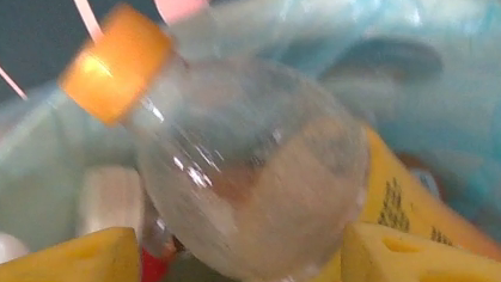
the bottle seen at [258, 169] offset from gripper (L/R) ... 0.6 cm right
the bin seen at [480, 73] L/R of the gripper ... right
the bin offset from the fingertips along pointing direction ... 9.1 cm
